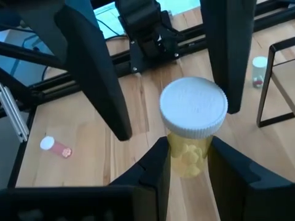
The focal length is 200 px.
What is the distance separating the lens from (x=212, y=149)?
89 millimetres

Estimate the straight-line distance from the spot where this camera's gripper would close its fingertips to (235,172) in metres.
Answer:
0.044

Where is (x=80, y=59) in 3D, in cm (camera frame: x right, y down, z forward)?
(-2.6, -2.0, 8.1)

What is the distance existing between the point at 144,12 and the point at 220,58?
0.366 meters

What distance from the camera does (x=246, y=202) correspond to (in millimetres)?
57

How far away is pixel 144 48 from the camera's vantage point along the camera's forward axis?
46.9cm

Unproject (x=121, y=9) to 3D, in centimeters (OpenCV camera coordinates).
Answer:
(-4.9, -19.4, 38.8)

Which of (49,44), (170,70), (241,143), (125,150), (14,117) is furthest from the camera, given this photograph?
(14,117)

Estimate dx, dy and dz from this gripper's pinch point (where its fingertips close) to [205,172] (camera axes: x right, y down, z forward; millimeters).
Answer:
(72, 86, 216)

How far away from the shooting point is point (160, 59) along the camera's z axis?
0.480 metres

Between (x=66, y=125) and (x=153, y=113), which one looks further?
(x=66, y=125)

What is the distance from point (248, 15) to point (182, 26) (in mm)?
520

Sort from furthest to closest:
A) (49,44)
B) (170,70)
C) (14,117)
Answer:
(14,117) > (170,70) > (49,44)

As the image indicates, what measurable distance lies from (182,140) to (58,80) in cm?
57.1

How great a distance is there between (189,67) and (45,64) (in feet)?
1.084

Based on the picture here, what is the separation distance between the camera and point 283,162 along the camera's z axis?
0.929 feet

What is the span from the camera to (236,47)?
76 mm

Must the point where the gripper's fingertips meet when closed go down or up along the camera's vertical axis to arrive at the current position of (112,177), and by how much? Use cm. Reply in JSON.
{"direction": "down", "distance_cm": 10.9}

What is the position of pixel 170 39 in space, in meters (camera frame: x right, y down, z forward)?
(0.057, -0.174, 0.482)

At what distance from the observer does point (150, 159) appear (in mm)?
77

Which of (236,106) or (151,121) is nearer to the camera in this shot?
(236,106)

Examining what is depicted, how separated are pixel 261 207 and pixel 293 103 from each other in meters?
0.185

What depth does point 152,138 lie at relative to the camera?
0.398m

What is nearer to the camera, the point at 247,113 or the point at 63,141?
the point at 247,113

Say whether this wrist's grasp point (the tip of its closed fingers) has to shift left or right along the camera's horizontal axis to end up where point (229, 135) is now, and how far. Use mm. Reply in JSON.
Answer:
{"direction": "right", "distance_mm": 123}

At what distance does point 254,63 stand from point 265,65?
0.061ft

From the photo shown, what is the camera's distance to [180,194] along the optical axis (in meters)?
0.321
